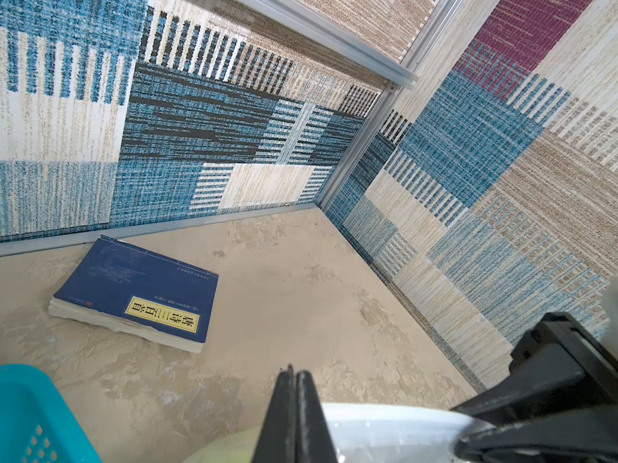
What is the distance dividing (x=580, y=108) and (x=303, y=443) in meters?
0.708

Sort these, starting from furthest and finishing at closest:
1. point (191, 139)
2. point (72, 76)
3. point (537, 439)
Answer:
point (191, 139) → point (72, 76) → point (537, 439)

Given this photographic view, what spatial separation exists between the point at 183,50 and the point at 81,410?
410 millimetres

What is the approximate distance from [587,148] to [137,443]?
77.3 cm

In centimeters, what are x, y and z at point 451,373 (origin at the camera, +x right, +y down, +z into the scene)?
(29.7, 27.5, 67.0)

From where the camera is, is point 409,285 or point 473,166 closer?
point 473,166

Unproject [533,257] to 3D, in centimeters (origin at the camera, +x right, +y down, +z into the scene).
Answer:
(43.6, 4.4, 61.9)

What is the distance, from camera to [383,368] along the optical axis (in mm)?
579

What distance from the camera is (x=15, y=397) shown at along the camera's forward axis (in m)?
0.230

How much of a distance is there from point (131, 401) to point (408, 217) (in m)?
0.653

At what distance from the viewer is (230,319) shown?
0.479 m

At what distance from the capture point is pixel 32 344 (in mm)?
331

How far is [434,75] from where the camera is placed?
2.242 feet

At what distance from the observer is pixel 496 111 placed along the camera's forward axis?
0.619m

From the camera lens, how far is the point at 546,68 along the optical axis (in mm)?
559

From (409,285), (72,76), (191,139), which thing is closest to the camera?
(72,76)

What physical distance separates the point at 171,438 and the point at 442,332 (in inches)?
24.75

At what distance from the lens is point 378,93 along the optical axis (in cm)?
73.7

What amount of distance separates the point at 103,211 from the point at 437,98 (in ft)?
2.281

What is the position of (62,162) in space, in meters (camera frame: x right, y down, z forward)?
(-0.325, -0.085, 0.386)

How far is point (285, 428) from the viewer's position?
0.071 m

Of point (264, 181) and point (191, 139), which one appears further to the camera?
point (264, 181)

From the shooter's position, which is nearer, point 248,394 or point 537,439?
point 537,439
